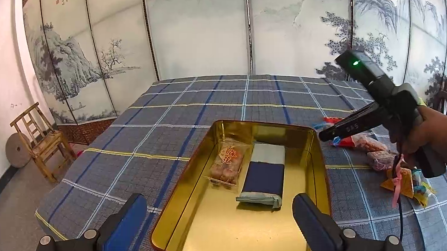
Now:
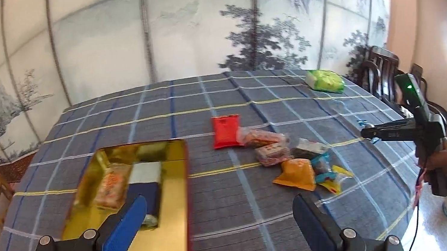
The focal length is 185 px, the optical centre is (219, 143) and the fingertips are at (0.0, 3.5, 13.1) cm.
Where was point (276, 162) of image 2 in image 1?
[383, 168]
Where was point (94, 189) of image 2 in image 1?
[202, 160]
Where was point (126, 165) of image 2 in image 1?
[242, 143]
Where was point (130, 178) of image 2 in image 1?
[252, 156]
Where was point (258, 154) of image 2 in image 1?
[371, 157]
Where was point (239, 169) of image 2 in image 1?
[353, 168]
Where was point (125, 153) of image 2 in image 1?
[241, 131]
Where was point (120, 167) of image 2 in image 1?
[236, 143]
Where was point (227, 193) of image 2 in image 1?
[344, 187]
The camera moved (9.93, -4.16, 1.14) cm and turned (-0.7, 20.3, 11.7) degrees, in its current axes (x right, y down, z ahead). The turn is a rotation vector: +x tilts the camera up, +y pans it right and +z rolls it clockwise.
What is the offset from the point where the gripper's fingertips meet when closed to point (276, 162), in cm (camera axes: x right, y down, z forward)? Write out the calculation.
In image 1: (383, 168)
Lens distortion: too large to triangulate
Estimated depth: about 30.0 cm
Right of the camera: about 9.5 cm
Down from the camera: about 3.3 cm
From the fingertips = (right, down, depth) - fingertips = (9.5, 3.3, 30.0) - (0.0, 3.5, 13.1) = (9.5, -0.2, 16.9) cm
Between the fingers? no
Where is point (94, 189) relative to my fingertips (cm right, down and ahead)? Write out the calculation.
In image 1: (202, 160)
Lens distortion: too large to triangulate
Estimated depth: about 25.7 cm
Right of the camera: about -21.6 cm
Down from the camera: about 7.9 cm
From the fingertips = (right, down, depth) - fingertips = (-21.6, 7.9, 25.7) - (0.0, 3.5, 13.1) = (-21.6, 4.4, 12.6) cm
Between the fingers? no
